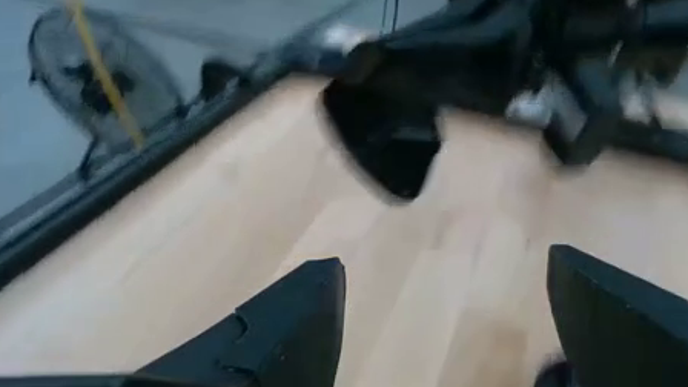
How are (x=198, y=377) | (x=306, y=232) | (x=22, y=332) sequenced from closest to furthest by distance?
(x=198, y=377) < (x=22, y=332) < (x=306, y=232)

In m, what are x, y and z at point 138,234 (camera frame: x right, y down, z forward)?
(-0.161, 0.032, 0.414)

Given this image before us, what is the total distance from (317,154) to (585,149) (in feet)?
0.992

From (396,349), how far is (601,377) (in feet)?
0.855

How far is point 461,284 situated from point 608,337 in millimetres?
304

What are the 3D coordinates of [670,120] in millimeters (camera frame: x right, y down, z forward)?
(387, -86, 549)

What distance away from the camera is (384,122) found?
291 millimetres

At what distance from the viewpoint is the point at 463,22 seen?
276 millimetres

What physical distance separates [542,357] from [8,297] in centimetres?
36.4

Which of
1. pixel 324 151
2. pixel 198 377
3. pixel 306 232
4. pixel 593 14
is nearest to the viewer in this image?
pixel 198 377

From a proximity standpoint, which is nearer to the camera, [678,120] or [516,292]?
[516,292]

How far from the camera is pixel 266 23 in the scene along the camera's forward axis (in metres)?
3.046

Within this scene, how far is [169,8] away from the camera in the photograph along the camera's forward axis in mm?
3198

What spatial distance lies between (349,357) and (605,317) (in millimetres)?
265

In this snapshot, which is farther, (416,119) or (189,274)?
(189,274)

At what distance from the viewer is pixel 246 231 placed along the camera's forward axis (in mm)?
418

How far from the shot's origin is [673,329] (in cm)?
6.2

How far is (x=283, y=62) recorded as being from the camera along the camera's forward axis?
2.096 ft

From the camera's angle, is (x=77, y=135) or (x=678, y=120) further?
(x=77, y=135)

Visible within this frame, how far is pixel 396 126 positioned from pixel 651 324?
0.236m

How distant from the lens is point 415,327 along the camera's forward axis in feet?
1.125

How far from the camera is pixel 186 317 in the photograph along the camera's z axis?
350 millimetres

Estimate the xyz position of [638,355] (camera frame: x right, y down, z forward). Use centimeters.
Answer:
(4.3, 2.4, 6.8)
